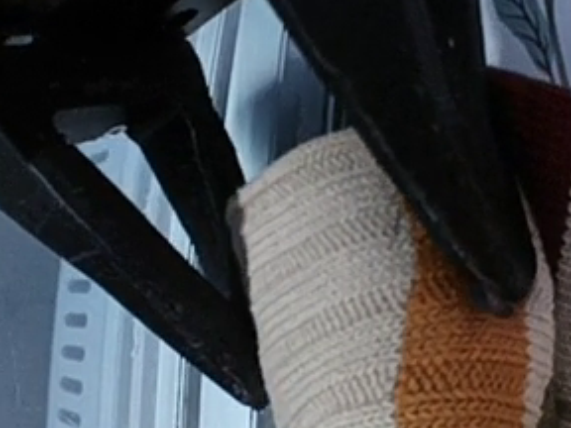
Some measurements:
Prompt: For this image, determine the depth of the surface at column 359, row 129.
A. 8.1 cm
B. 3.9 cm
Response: A

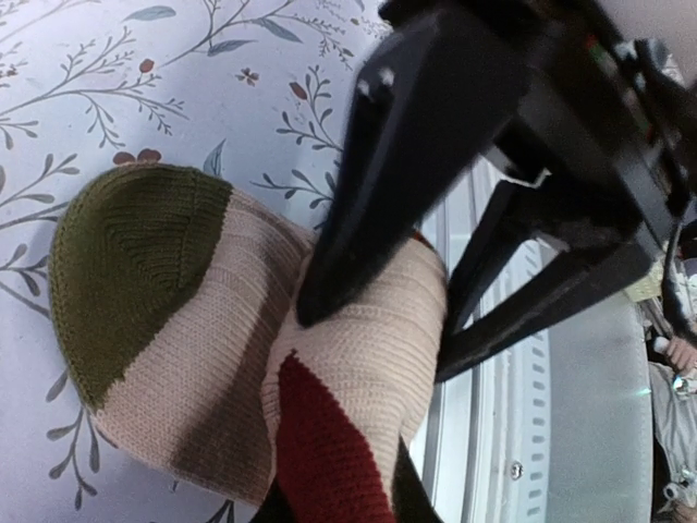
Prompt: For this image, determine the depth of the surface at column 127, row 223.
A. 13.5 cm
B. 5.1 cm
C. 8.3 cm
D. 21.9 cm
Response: C

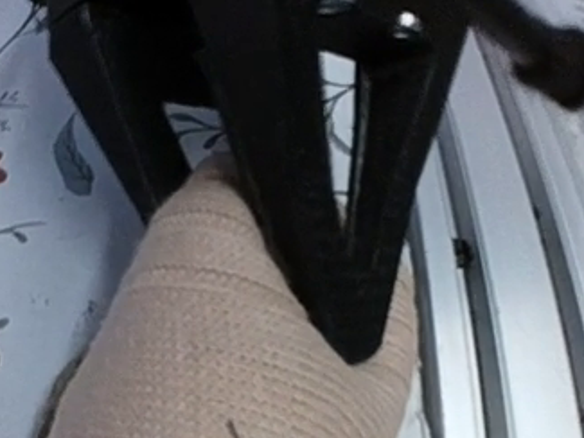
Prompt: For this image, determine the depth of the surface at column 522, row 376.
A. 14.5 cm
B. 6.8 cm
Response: A

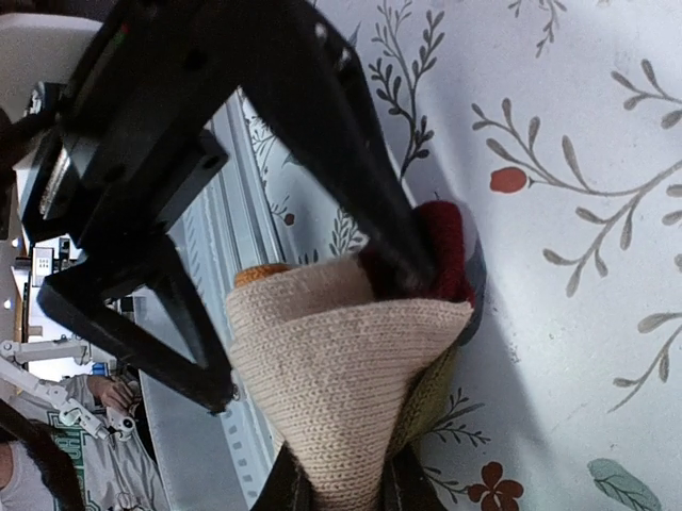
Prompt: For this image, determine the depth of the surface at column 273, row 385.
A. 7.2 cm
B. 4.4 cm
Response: A

